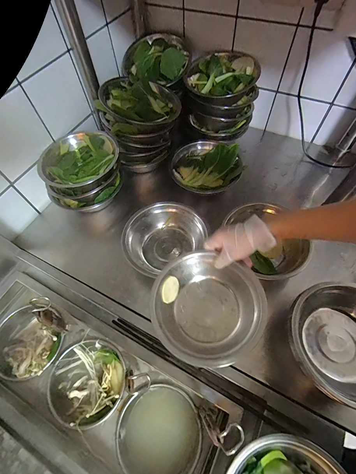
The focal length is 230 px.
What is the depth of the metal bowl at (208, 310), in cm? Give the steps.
Endpoints: (210, 251), (210, 369)
True size ≈ 21.6 cm
Size in pixels = 369 - 251 = 118 px
Distance from the camera = focal length * true size / size in pixels = 230 * 21.6 / 118 = 42.1 cm
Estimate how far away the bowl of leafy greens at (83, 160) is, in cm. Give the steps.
Endpoints: (37, 163), (116, 163)
True size ≈ 19.5 cm
Size in pixels = 116 - 37 = 79 px
Distance from the camera = focal length * true size / size in pixels = 230 * 19.5 / 79 = 56.8 cm
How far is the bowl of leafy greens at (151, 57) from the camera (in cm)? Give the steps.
Endpoints: (122, 60), (189, 60)
True size ≈ 18.6 cm
Size in pixels = 189 - 122 = 67 px
Distance from the camera = focal length * true size / size in pixels = 230 * 18.6 / 67 = 63.9 cm
